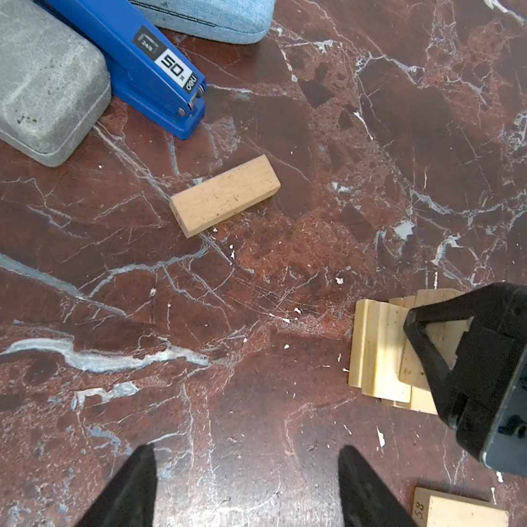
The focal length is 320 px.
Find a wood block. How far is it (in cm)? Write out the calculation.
Location: (241, 186)
Edges: (176, 218), (273, 170)
Apparent span = √((273 - 176)² + (218 - 170)²) = 108 px
Actual span ≈ 7.7 cm
Depth = focal length × actual span / apparent span = 320 × 7.7 / 108 = 22.8 cm
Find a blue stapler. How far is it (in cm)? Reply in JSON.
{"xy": [156, 80], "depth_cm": 19.4}
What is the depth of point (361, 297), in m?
0.252
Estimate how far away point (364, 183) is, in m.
0.269
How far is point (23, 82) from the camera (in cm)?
17.2
